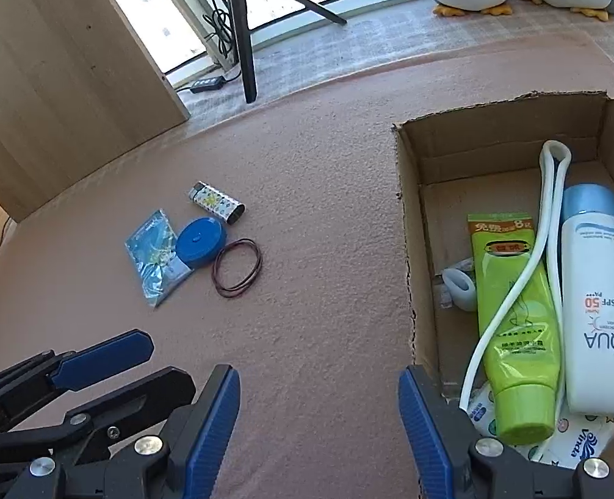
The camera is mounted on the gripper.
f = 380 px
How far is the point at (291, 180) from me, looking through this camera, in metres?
0.344 m
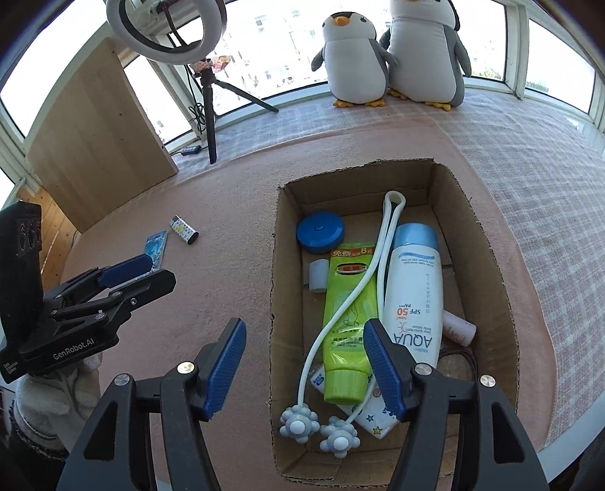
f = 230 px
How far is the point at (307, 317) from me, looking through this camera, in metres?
0.218 m
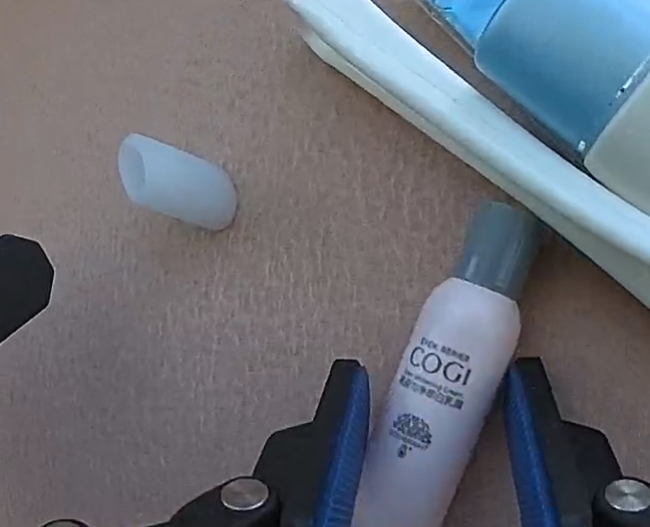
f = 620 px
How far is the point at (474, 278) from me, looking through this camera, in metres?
0.118 m
